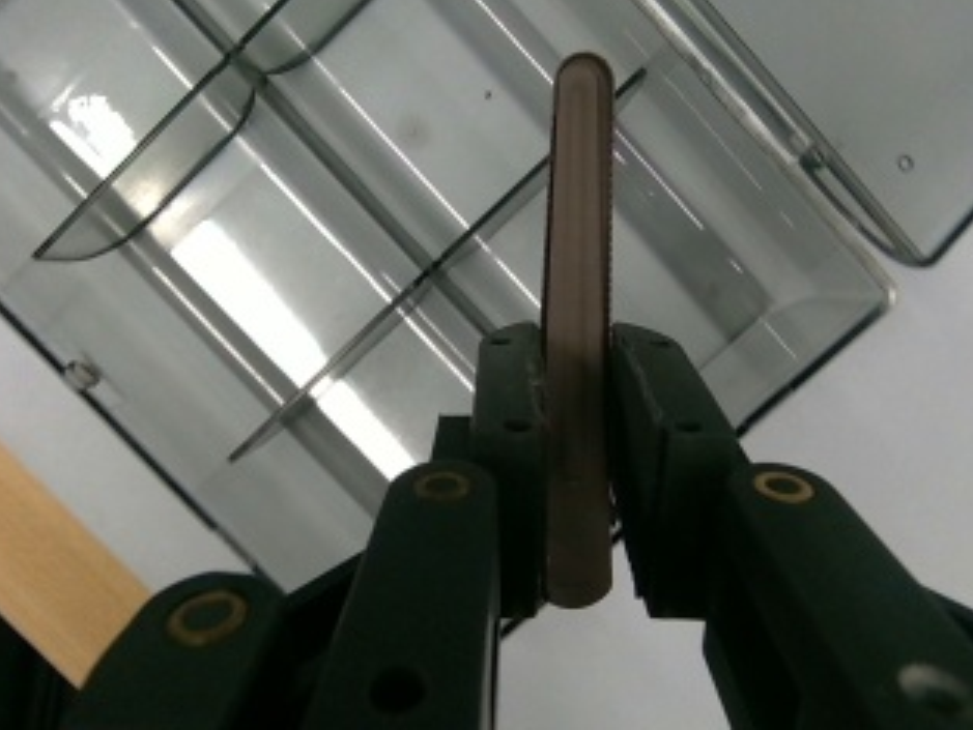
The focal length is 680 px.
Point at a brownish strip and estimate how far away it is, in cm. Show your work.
Position in the image: (576, 290)
Endpoints: (576, 57), (576, 607)
Span in pixels = 607 − 57 = 550 px
Actual span ≈ 7.0 cm
Distance from the camera = focal length × actual span ÷ span in pixels = 680 × 7.0 ÷ 550 = 8.7 cm
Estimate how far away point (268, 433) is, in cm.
17.0
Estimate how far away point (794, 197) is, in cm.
15.9
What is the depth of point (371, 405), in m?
0.17
